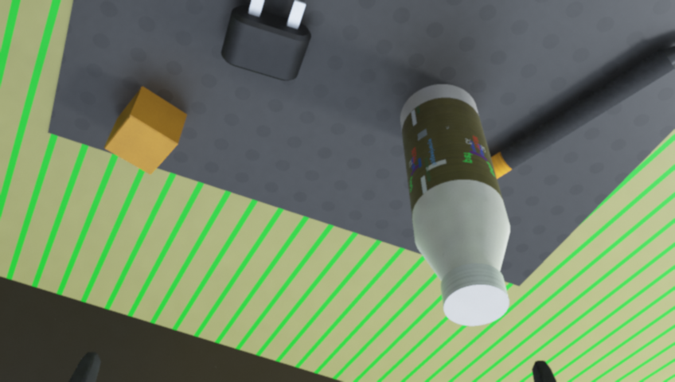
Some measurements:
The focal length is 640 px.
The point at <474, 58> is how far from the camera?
38.3 centimetres.

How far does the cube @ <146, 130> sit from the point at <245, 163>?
7.8 centimetres.

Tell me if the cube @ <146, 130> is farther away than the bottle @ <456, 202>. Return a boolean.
True

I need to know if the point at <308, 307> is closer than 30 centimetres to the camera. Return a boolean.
False

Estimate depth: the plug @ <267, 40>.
35.4 centimetres.

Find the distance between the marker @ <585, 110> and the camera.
39.3 centimetres.

